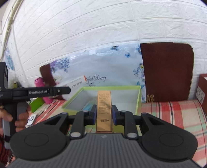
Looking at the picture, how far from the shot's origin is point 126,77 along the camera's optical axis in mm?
364

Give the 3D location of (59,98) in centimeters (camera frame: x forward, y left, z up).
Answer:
(60.4, 29.8, -10.5)

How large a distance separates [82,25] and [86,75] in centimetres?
22.2

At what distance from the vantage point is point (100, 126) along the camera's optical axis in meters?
0.120

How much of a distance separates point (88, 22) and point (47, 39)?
0.281 meters

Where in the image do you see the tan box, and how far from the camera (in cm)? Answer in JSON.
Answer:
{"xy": [104, 107], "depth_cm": 13.5}

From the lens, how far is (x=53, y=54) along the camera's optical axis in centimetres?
47.3

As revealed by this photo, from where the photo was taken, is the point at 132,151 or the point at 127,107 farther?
the point at 127,107

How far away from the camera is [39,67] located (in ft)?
1.855

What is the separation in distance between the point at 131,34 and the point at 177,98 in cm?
31.9

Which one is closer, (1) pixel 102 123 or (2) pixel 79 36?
(1) pixel 102 123

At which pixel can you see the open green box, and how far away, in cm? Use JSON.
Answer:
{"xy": [138, 102], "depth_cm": 27.7}

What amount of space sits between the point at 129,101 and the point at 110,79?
12.3 centimetres

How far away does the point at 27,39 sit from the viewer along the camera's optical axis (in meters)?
0.500

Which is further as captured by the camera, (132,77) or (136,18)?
(132,77)

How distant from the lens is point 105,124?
12.1 cm

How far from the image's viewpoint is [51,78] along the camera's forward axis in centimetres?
53.9

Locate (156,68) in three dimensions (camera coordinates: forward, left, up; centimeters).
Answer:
(30.5, -18.9, 5.6)

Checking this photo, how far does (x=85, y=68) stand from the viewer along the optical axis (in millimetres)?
413
